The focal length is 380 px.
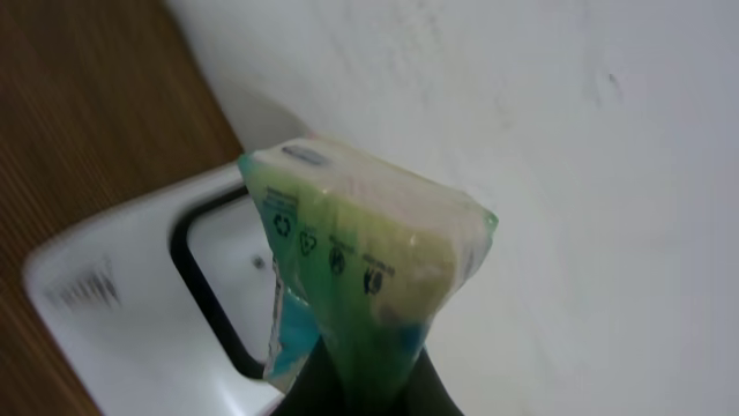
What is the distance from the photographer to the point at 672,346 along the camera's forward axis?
18.6 centimetres

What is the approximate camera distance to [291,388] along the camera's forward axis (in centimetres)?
6.3

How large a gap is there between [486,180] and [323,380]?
0.157 meters

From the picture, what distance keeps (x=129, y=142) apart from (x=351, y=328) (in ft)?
0.604

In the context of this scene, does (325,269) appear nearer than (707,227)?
Yes

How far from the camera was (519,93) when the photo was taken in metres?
0.177

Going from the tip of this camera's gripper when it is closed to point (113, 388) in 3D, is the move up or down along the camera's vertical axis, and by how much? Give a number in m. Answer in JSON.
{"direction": "down", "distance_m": 0.035}

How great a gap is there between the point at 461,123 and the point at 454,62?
3.0cm

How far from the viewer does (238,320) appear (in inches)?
5.47

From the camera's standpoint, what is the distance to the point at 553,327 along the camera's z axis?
21.0cm

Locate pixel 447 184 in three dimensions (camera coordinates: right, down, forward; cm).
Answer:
(4.5, -1.2, 20.7)

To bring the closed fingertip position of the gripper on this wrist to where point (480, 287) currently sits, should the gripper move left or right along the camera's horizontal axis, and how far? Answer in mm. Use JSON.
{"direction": "right", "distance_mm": 68}

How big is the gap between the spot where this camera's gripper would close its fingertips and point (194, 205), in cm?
8.5

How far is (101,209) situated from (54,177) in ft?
0.073

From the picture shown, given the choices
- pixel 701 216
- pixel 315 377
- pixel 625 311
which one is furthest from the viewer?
pixel 625 311

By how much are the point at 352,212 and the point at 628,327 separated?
193 mm

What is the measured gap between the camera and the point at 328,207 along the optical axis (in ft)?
0.242

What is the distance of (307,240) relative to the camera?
76 mm

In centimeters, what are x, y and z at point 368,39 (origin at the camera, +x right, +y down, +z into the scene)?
(0.1, -8.9, 19.9)

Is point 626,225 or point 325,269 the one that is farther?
point 626,225

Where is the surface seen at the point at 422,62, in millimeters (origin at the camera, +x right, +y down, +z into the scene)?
(29, -73, 191)

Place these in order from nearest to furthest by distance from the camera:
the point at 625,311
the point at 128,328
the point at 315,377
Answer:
the point at 315,377 → the point at 128,328 → the point at 625,311

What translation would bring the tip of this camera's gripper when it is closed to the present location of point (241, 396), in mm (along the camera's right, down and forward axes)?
(-45, 34, 40)

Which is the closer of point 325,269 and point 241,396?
point 325,269

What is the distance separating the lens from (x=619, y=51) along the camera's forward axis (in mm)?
155

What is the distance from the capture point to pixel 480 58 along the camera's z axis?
0.586 ft
